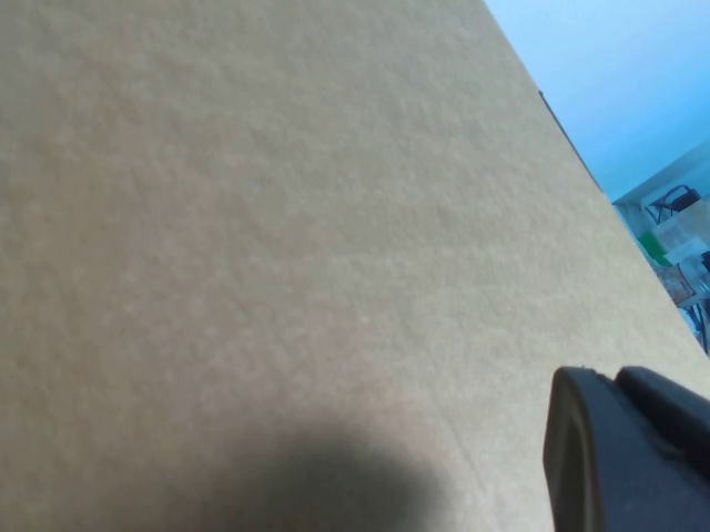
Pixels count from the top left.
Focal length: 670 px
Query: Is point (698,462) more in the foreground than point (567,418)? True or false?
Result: true
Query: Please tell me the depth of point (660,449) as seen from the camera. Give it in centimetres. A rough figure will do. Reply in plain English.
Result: The range from the camera to point (660,449) is 9 cm.
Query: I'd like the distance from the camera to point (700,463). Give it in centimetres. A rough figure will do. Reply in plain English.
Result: Looking through the camera, point (700,463) is about 8 cm away.
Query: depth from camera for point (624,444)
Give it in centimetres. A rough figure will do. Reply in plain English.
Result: The camera is separated from point (624,444) by 9 cm.
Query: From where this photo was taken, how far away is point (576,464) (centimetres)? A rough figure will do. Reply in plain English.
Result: The camera sees point (576,464) at a depth of 10 cm.
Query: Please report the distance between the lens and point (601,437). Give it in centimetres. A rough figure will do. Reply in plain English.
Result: From the viewpoint of this photo, point (601,437) is 9 cm away.
